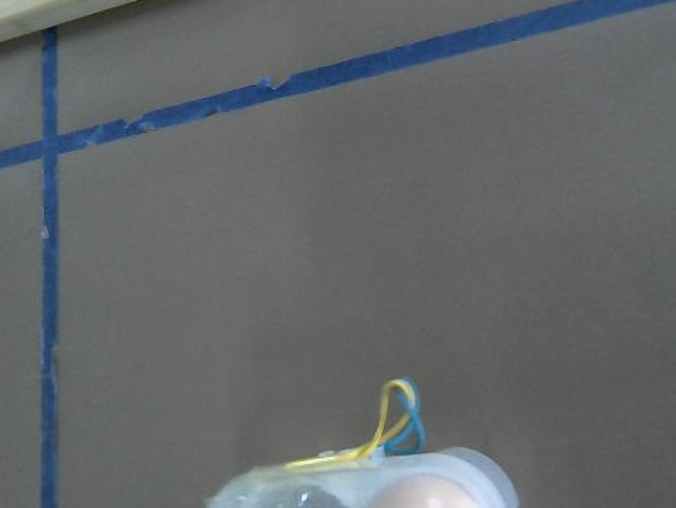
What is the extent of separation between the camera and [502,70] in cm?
26.1

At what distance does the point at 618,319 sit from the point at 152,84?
0.794ft

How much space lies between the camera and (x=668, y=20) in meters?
0.239

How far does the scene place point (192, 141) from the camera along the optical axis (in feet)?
1.037

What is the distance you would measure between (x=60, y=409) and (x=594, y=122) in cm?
27.5

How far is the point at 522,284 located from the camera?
0.813ft

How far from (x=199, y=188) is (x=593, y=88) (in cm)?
17.9

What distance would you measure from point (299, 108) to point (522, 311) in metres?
0.133

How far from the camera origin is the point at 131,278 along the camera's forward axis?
0.320m

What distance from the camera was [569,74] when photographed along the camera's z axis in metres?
0.251

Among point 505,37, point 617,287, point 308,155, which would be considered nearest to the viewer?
point 617,287

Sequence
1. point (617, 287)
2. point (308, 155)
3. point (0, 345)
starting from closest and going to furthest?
point (617, 287), point (308, 155), point (0, 345)

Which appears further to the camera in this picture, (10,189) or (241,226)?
(10,189)

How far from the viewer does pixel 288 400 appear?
0.279 m

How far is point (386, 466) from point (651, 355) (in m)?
0.102

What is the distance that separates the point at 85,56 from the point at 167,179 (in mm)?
89

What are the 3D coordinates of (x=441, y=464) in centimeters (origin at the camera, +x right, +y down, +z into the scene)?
(3.4, 6.9, 21.5)

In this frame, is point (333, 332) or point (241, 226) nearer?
point (333, 332)

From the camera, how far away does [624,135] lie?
0.787 feet

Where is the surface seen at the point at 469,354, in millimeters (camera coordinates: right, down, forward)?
(51, 39, 252)

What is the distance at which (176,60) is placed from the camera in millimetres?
326

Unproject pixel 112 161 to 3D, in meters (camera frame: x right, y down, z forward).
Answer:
(-0.111, -0.046, 0.333)

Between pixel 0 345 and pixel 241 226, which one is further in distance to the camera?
pixel 0 345
